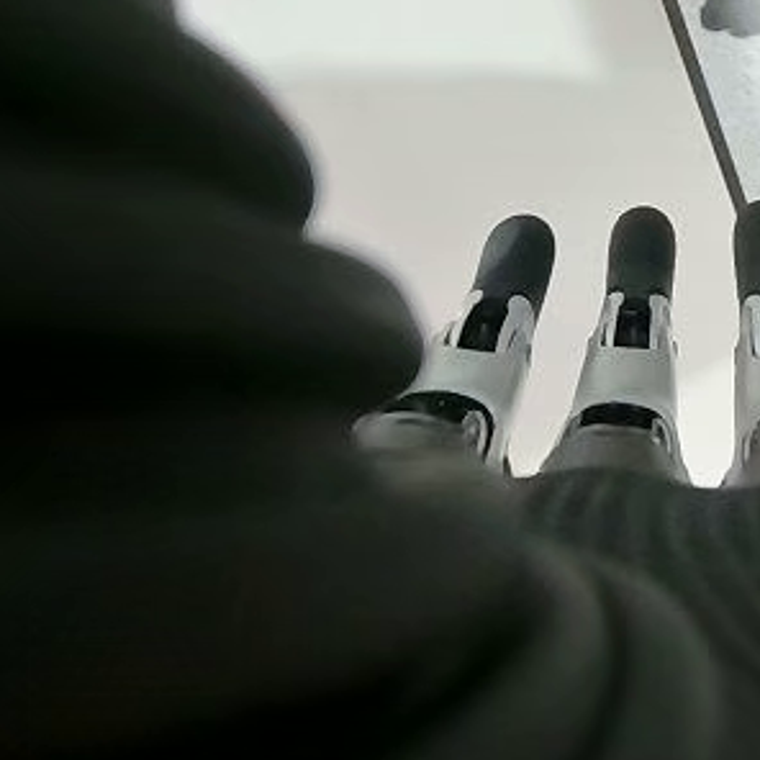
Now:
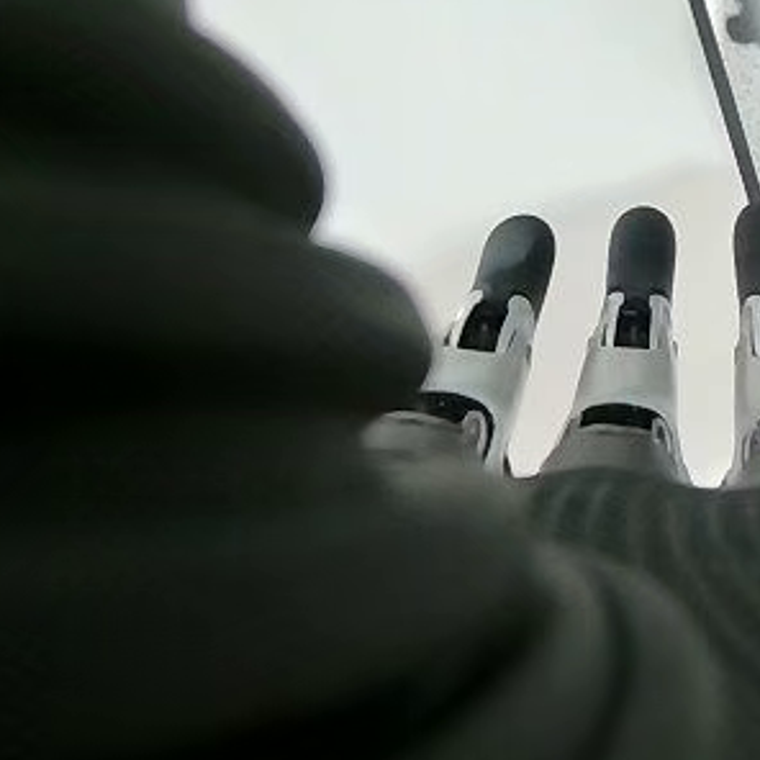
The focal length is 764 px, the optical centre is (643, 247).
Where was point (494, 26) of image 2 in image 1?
[490, 76]
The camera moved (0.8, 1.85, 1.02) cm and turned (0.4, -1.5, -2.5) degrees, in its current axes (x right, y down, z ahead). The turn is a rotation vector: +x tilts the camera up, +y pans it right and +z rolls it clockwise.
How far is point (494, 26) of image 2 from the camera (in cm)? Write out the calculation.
Match in image 1: (490, 76)
Lens distortion: small
Without the rotation = (490, 76) rotated by (-0.4, 1.5, 2.5) degrees = (518, 76)
Shift in y = 76 − 26 = 50 px
Pixels from centre = 76 − 247 = -171 px
Depth = (focal length × move down − pixels from centre × move ahead) ÷ shift = (764 × 1.85 − (-171) × 1.02) ÷ 50 = (1413.4 − (-174.42)) ÷ 50 = 1587.82 ÷ 50 = 31.8 cm
